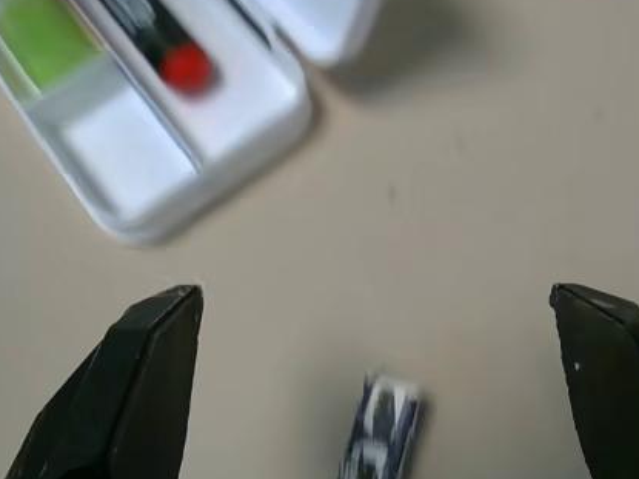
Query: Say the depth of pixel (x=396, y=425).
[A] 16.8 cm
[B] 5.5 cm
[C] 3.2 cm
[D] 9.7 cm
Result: A
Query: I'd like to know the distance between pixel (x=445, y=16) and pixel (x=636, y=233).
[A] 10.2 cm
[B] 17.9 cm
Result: A
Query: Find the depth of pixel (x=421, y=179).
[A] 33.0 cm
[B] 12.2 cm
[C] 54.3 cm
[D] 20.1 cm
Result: D
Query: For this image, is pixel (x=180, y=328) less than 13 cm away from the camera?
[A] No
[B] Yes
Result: B
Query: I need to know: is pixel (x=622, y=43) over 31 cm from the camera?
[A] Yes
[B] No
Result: B
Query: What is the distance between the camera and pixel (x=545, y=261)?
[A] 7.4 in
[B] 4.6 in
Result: A
